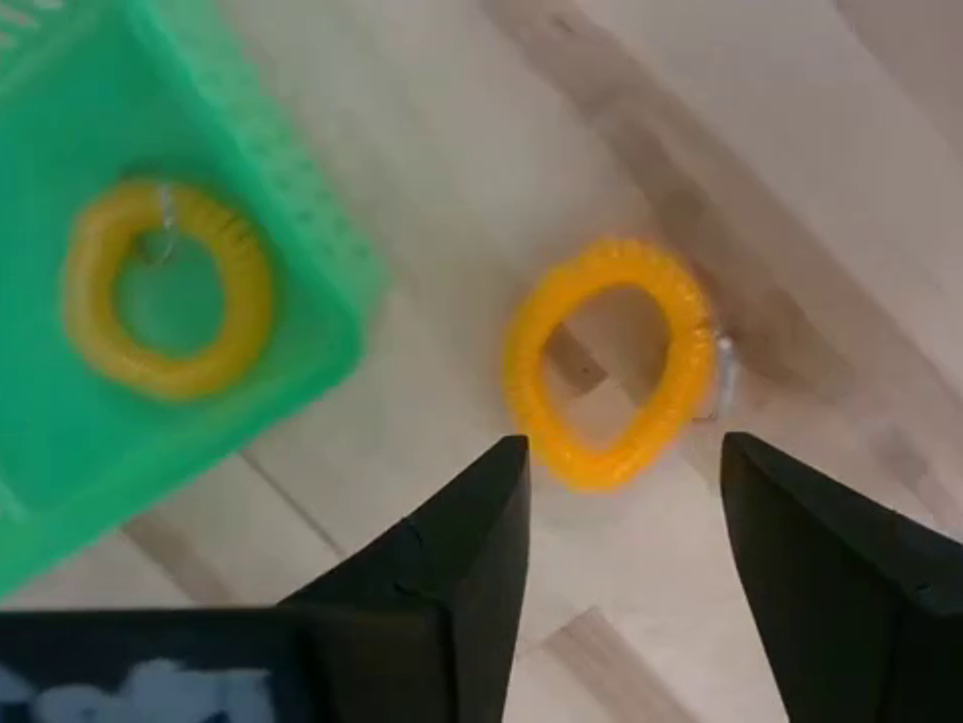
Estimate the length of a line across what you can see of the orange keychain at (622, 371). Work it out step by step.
Real size ≈ 4.5 cm
Opposite edges: (538, 287), (679, 429)
Size in the image = √((679 − 538)² + (429 − 287)²) = 200 px
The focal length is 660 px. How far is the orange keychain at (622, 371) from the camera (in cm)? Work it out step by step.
Distance = focal length × real size / size in the image = 660 × 4.5 / 200 = 14.8 cm
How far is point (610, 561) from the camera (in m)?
0.173
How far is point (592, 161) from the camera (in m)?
0.151
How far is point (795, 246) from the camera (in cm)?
15.2
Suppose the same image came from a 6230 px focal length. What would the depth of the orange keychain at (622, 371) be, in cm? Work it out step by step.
Distance = focal length × real size / size in the image = 6230 × 4.5 / 200 = 140.2 cm
